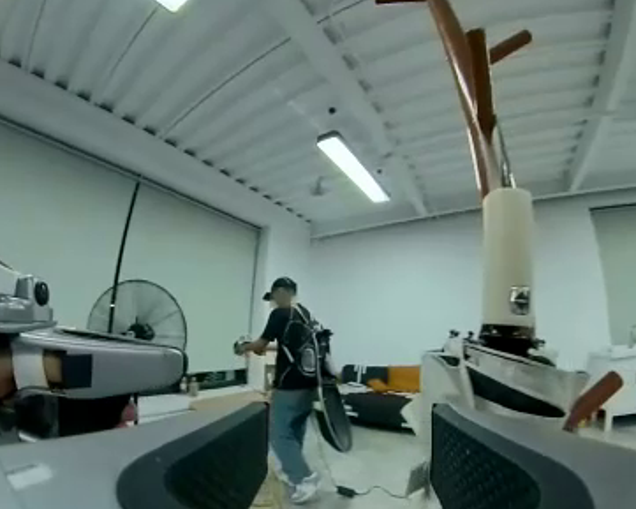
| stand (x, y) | (460, 67) |
